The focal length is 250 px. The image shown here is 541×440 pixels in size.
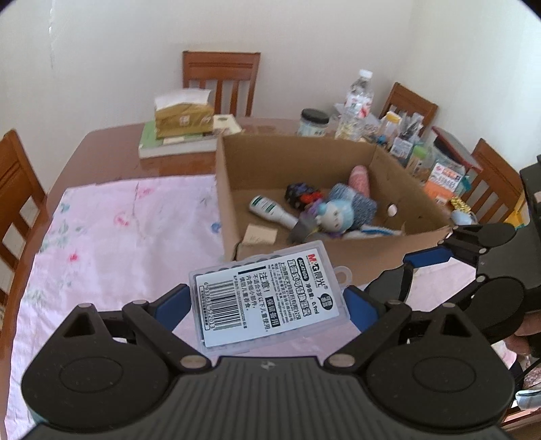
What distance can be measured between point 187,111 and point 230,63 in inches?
31.43

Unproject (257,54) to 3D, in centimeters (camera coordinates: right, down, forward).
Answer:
(-5.1, -85.5, 103.5)

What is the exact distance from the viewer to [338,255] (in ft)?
0.781

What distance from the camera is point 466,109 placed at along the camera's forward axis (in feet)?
2.841

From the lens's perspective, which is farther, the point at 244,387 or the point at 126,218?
the point at 126,218

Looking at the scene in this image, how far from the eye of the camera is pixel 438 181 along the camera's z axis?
18.18 inches

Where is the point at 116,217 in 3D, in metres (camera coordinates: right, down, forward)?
(-0.230, -0.015, 0.335)

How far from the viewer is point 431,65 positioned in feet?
3.224

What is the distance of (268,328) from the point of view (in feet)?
0.430

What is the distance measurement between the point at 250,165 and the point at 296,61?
1107mm

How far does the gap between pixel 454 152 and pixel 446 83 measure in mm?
1010

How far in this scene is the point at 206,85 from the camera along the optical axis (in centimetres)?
110.6

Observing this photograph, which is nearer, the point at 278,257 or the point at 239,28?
the point at 278,257

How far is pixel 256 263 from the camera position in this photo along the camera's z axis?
15.2 cm

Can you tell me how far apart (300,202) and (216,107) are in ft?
3.379

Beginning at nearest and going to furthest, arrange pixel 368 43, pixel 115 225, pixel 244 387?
1. pixel 244 387
2. pixel 115 225
3. pixel 368 43

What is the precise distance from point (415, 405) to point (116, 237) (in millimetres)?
368

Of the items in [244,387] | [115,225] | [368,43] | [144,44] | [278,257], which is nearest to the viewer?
[244,387]

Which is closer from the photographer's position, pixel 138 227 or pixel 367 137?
pixel 138 227

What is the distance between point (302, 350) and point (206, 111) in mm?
481

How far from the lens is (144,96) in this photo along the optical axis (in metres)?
1.067

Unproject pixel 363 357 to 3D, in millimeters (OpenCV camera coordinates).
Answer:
(26, 35, 58)

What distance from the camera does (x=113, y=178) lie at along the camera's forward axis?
1.345 feet
